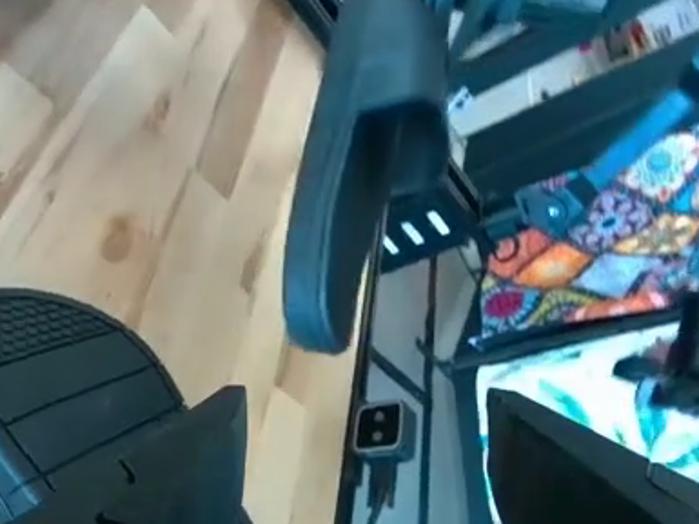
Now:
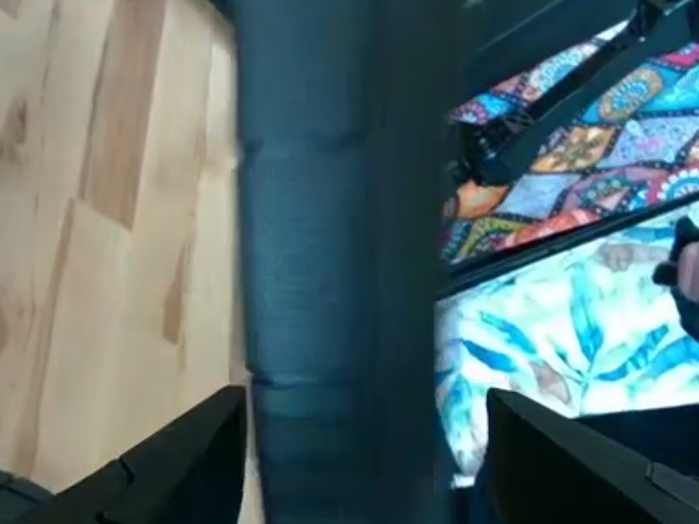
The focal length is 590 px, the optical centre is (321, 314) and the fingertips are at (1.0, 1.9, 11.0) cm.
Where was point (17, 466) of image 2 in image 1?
[128, 325]
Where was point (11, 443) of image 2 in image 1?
[123, 316]
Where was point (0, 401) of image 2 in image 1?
[119, 290]
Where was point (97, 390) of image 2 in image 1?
[184, 307]
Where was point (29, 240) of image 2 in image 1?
[156, 188]
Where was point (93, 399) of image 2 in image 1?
[181, 312]
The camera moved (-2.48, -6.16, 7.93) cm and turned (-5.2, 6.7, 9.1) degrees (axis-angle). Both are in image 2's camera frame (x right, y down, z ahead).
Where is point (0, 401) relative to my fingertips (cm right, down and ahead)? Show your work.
Match in image 1: (119, 290)
Lens distortion: small
With the camera's turn undone = (119, 290) rotated by (5.2, -6.7, -9.1) degrees = (31, 274)
Shift in y = 274 - 401 = -127 px
Pixels from centre = 274 - 314 = -40 px
Depth = (focal length * move down - pixels from centre * move ahead) / shift = (590 * (-6.16) - (-40) * 7.93) / (-127) = (-3634.4 - (-317.2)) / (-127) = -3317.2 / (-127) = 26.1 cm
Right of the camera = (x - centre x) * depth / focal length = (0 - 321) * 26.1 / 590 = -14.2 cm
Down from the camera = (y - centre y) * depth / focal length = (401 - 314) * 26.1 / 590 = 3.8 cm
Offset = (right, down, depth) - fingertips = (-14.2, 3.8, 26.1) - (1.0, 1.9, 11.0) = (-15.2, 1.9, 15.1) cm
Between the fingers? no
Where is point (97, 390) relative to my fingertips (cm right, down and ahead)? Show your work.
Match in image 1: (184, 307)
Lens distortion: small
With the camera's turn undone = (184, 307) rotated by (5.2, -6.7, -9.1) degrees = (105, 281)
Shift in y = 281 - 390 = -109 px
Pixels from centre = 281 - 314 = -33 px
Depth = (focal length * move down - pixels from centre * move ahead) / shift = (590 * (-6.16) - (-33) * 7.93) / (-109) = (-3634.4 - (-261.69)) / (-109) = -3372.71 / (-109) = 30.9 cm
Right of the camera = (x - centre x) * depth / focal length = (97 - 321) * 30.9 / 590 = -11.7 cm
Down from the camera = (y - centre y) * depth / focal length = (390 - 314) * 30.9 / 590 = 4.0 cm
Offset = (right, down, depth) - fingertips = (-11.7, 4.0, 30.9) - (1.0, 1.9, 11.0) = (-12.7, 2.1, 19.9) cm
Between the fingers? no
